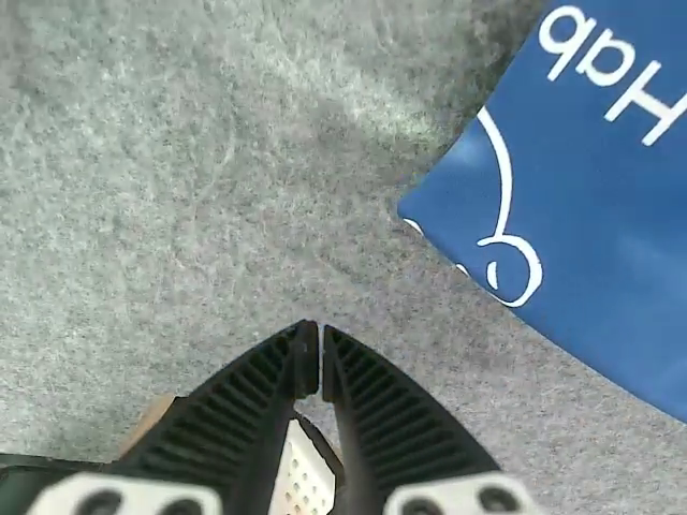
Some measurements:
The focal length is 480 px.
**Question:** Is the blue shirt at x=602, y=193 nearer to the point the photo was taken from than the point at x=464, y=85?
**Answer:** yes

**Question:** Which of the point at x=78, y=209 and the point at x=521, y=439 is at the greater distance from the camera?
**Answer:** point at x=521, y=439

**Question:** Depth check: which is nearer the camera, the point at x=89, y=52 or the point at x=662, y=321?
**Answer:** point at x=662, y=321

